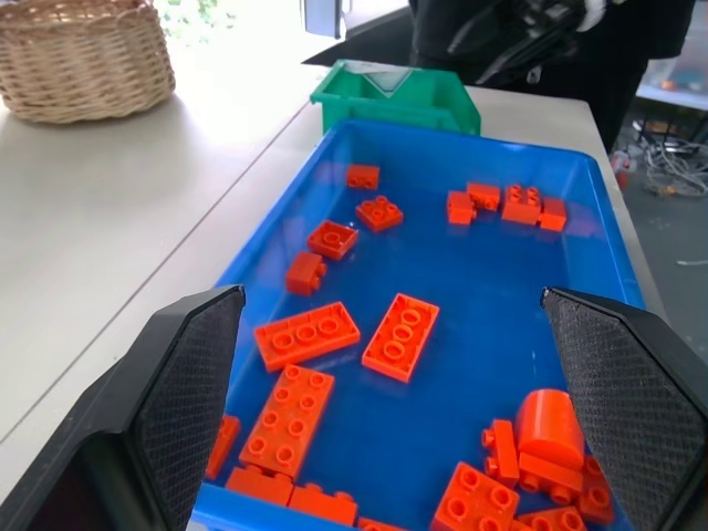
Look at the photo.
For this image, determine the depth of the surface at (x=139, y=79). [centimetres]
around 49.2 centimetres
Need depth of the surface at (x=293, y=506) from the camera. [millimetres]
around 190 millimetres
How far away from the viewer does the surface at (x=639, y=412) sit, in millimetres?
around 68 millimetres
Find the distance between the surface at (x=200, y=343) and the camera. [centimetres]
around 7.7 centimetres
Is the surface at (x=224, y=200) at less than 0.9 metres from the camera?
yes
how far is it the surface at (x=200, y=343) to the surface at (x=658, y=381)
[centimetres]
around 7.4 centimetres
